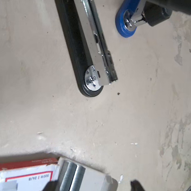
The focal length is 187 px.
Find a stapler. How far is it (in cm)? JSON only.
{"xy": [82, 18], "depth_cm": 19.7}
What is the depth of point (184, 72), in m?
0.38
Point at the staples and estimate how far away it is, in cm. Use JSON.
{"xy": [72, 183], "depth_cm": 20.4}
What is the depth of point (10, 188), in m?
0.16
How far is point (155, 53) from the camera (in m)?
0.32
